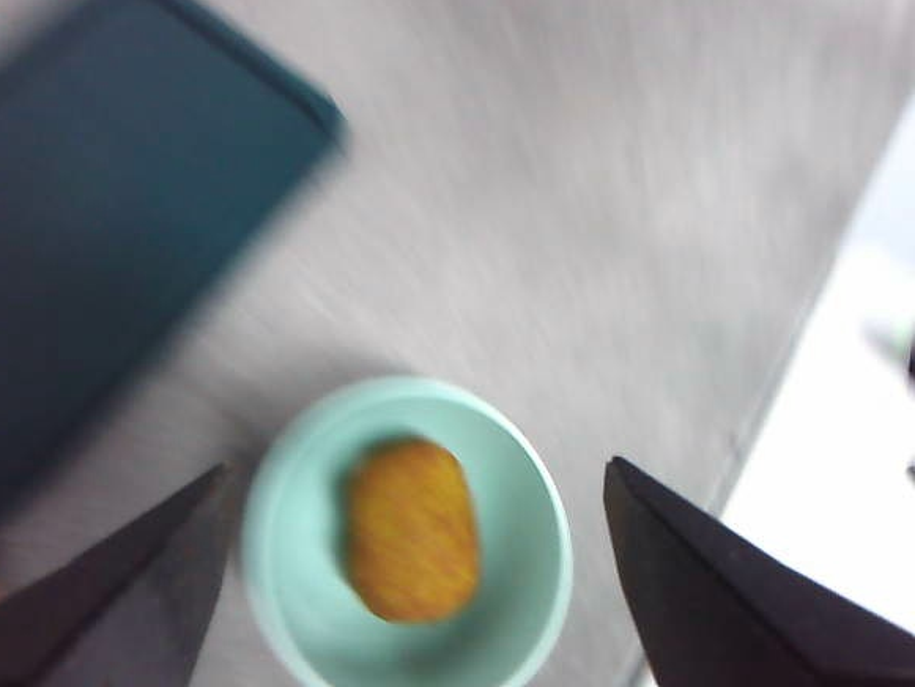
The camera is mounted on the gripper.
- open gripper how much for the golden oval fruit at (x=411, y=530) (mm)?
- 54 mm wide.
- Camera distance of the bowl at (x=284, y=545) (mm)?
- The bowl at (x=284, y=545) sits about 296 mm away.
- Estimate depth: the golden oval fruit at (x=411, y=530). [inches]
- Its depth is about 11.1 in.
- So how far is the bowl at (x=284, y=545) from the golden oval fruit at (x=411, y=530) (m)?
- They're about 0.056 m apart.
